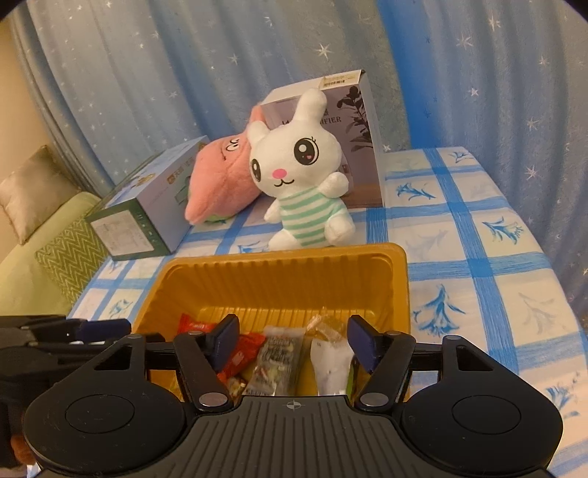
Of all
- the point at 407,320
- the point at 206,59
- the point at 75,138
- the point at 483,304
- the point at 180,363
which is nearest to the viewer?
the point at 180,363

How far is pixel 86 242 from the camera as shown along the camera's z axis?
3.198 feet

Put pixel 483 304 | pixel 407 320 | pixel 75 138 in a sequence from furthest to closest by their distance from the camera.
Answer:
pixel 75 138
pixel 483 304
pixel 407 320

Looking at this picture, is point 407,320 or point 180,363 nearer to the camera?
point 180,363

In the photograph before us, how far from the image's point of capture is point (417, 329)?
0.768 feet

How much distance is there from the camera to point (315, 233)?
0.32 meters

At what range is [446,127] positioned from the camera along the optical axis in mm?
451

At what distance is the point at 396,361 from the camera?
0.07 m

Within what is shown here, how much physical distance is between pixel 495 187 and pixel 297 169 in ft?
1.03

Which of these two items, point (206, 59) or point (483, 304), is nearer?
point (483, 304)

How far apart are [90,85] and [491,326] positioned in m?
1.35

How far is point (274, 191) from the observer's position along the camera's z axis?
324mm

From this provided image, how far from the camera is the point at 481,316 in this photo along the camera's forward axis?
0.709ft

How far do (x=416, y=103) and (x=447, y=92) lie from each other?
2.74 inches

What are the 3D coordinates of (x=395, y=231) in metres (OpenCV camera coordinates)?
(0.131, -0.030, 0.337)

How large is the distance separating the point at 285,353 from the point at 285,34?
0.53 meters

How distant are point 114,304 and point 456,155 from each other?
2.256ft

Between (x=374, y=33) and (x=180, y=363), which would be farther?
(x=374, y=33)

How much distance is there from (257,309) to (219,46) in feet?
1.90

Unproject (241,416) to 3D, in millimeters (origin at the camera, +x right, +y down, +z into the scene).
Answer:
(-11, 35, 51)

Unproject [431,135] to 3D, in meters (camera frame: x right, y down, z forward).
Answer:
(0.281, -0.242, 0.472)

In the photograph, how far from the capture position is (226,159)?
1.388 ft

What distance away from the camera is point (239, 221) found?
47.6 centimetres
